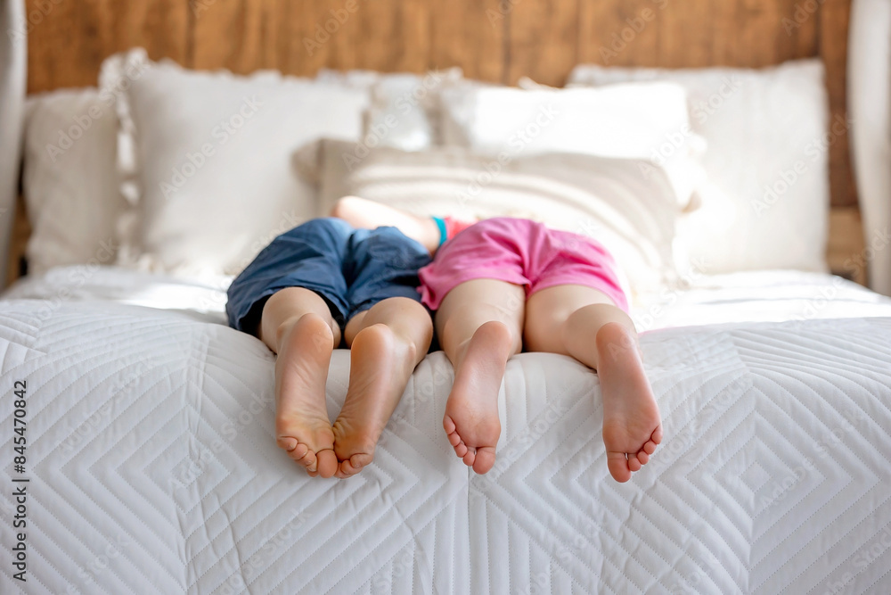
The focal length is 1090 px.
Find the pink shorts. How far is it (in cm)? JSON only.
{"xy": [519, 260], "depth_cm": 141.5}
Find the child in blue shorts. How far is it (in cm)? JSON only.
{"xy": [328, 316], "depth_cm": 132.3}
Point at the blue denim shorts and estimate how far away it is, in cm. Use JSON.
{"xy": [329, 269], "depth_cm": 141.3}
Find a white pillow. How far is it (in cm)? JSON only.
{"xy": [522, 194], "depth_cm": 187.4}
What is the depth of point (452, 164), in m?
1.921
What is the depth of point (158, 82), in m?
2.110
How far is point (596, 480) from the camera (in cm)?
115.3
